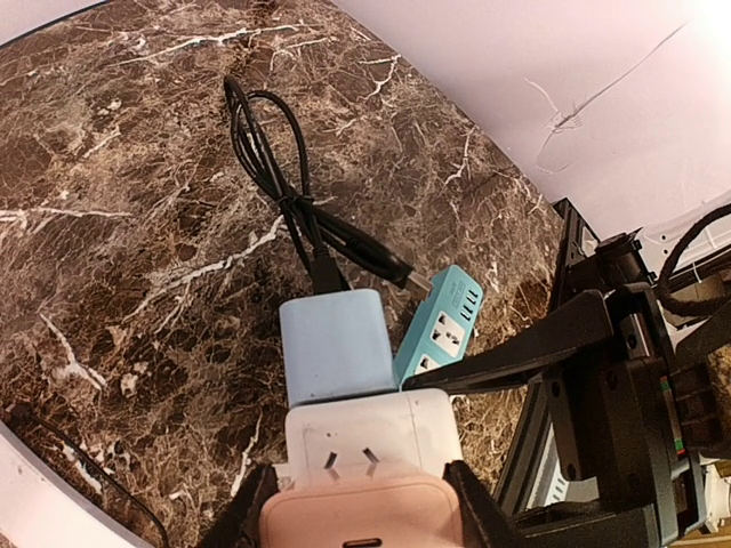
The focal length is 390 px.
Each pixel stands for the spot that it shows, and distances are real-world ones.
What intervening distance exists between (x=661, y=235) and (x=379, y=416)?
479mm

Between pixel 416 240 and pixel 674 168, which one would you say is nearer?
pixel 416 240

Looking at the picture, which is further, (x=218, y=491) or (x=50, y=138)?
(x=50, y=138)

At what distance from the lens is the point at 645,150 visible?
0.544 metres

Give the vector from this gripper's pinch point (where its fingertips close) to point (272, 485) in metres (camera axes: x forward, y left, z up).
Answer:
(0.001, 0.025, -0.002)

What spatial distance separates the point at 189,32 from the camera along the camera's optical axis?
379 mm

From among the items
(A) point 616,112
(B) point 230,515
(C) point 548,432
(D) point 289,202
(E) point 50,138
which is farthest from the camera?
(A) point 616,112

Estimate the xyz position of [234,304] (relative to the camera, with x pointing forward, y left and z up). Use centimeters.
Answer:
(29.4, 9.4, -2.2)

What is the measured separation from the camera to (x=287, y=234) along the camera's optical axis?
34.2cm

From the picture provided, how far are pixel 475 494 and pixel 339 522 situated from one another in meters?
0.031

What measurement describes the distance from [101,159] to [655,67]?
0.759m

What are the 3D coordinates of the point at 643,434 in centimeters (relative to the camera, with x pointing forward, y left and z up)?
(10.0, -9.7, -5.3)

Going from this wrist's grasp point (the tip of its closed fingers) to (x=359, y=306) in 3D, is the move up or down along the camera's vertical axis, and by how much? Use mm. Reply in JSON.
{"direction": "up", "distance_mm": 42}

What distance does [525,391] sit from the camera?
1.370ft

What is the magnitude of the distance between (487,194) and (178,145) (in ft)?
1.336

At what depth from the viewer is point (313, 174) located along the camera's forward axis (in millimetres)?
384

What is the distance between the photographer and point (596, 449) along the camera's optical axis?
13.2 cm

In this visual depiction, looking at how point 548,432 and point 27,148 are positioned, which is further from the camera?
point 548,432

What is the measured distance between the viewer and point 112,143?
0.287 metres

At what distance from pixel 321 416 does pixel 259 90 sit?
1.256 ft

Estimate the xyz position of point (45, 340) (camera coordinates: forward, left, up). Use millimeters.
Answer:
(210, 215, -45)

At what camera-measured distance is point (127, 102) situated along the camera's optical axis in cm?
30.8

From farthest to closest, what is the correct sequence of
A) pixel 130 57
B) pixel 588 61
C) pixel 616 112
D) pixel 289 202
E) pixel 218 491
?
1. pixel 616 112
2. pixel 588 61
3. pixel 130 57
4. pixel 218 491
5. pixel 289 202

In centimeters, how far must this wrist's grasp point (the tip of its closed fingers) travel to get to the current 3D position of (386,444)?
2.6

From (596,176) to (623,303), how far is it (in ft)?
2.104

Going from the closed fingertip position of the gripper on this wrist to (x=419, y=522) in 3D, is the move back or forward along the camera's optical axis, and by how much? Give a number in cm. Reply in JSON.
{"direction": "back", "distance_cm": 2.3}

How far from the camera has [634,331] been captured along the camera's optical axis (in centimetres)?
12.4
